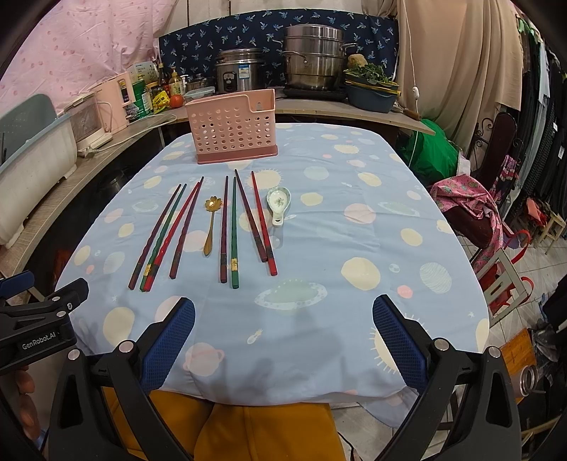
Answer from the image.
Distance of the spot at (248, 287) from the lens? Give it in cm. 23.5
which is nearer, the spot at (246, 392) or the spot at (166, 174) spot at (246, 392)
Tell me the distance from the viewpoint to the spot at (196, 350). Give it in cm. 18.2
In this picture, how far from the camera is the spot at (270, 135)? Give it in cm. 42.9
From the spot at (196, 350), how far is the spot at (363, 332)? Give it in cm. 16.5
For the log: distance between the spot at (270, 135) and the spot at (248, 287)? Give it in cm. 33.4
